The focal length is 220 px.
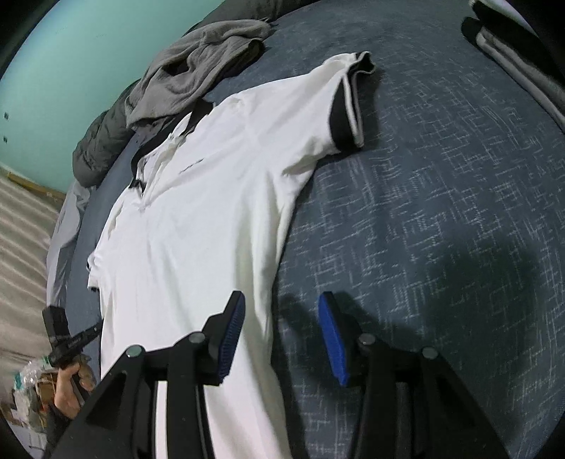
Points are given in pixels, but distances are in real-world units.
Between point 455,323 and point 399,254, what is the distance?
5.3cm

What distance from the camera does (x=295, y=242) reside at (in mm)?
154

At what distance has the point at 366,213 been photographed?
13.4 cm

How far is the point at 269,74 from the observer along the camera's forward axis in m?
0.270

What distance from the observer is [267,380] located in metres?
0.119

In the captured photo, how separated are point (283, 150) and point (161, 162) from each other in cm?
25.2

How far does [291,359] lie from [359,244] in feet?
0.280

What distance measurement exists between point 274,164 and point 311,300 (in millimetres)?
111

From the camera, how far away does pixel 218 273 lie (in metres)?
0.173

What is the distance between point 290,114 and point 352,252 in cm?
14.3

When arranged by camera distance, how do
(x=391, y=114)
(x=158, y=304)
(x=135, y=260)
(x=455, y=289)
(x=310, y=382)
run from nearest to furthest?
1. (x=455, y=289)
2. (x=310, y=382)
3. (x=391, y=114)
4. (x=158, y=304)
5. (x=135, y=260)

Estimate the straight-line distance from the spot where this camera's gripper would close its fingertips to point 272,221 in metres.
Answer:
0.061

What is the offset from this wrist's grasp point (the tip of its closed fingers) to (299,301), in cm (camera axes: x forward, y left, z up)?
(0.8, -1.0, -0.2)

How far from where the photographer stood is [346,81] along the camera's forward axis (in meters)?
0.131

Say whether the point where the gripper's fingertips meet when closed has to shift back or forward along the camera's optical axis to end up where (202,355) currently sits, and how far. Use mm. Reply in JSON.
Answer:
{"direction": "back", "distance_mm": 57}

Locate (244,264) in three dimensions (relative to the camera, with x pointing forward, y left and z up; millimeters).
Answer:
(163, 28, -17)

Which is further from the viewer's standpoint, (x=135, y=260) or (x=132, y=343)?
(x=135, y=260)

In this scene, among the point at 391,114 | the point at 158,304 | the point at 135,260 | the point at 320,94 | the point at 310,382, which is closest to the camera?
the point at 310,382

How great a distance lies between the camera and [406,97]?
13.8 cm

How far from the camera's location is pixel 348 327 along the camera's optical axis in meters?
0.087

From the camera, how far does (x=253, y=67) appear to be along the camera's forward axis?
31.9 cm

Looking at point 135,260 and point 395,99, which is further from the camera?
point 135,260

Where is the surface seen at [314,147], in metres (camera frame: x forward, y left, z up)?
(0.148, -0.024, 0.069)

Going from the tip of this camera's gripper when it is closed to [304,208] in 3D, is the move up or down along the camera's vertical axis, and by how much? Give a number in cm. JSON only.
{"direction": "up", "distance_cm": 6.2}

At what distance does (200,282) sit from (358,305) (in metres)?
0.135

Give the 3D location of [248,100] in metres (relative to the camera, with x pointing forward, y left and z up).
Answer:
(0.227, 0.041, 0.177)
